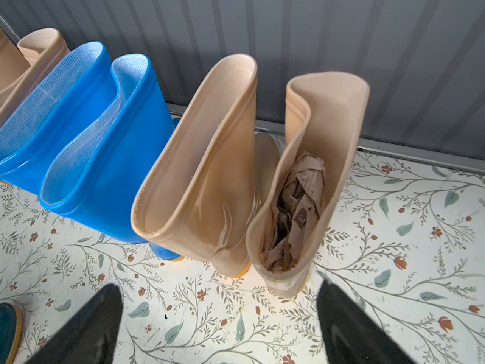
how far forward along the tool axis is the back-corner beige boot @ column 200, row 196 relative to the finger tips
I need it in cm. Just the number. 9.2
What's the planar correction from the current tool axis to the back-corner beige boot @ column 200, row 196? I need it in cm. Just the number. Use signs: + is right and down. -1.8, 2.3
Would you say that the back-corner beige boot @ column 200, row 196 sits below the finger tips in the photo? no
